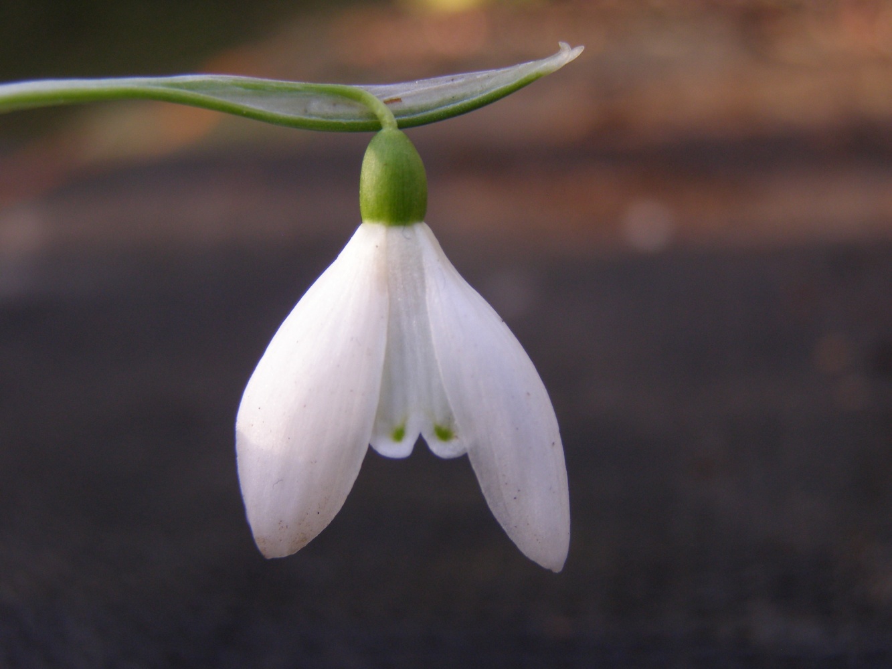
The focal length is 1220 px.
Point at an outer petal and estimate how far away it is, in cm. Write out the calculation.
Position in the image: (500, 413)
Opposite edges: (425, 226), (559, 568)
Apparent size = sqrt((559 - 425)^2 + (568 - 226)^2) = 367 px
Actual size ≈ 1.9 cm
Distance = focal length * actual size / apparent size = 1220 * 1.9 / 367 = 6.3 cm
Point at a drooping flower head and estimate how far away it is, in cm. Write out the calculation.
Position in the image: (397, 381)
Opposite edges: (375, 135), (532, 559)
Apparent size = sqrt((532 - 375)^2 + (559 - 135)^2) = 452 px
Actual size ≈ 2.4 cm
Distance = focal length * actual size / apparent size = 1220 * 2.4 / 452 = 6.5 cm
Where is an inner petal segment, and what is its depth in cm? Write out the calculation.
Position in the image: (410, 362)
Opposite edges: (401, 227), (410, 451)
Apparent size = sqrt((410 - 401)^2 + (451 - 227)^2) = 224 px
Actual size ≈ 1.2 cm
Distance = focal length * actual size / apparent size = 1220 * 1.2 / 224 = 6.5 cm
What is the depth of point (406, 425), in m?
0.067
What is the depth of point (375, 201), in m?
0.066
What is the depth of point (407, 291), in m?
0.066
